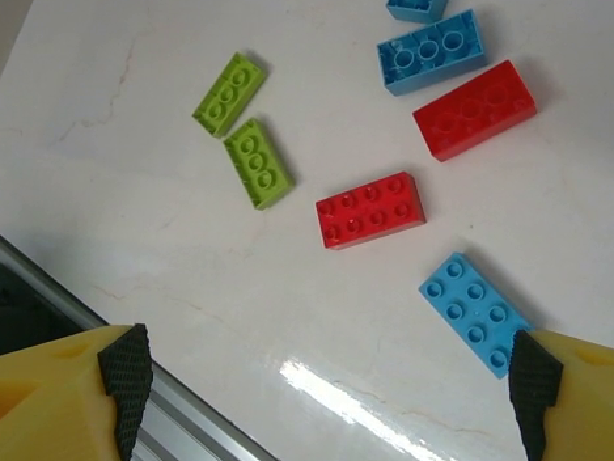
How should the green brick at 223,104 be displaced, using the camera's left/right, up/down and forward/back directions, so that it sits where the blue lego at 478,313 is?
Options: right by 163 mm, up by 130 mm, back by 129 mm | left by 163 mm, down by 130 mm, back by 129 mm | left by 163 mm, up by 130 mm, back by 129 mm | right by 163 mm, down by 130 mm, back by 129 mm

right by 163 mm, down by 130 mm, back by 129 mm

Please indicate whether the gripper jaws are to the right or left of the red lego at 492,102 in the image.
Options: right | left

left

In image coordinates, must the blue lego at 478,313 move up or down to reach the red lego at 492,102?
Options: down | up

up

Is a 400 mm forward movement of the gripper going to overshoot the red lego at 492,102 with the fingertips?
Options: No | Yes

Yes

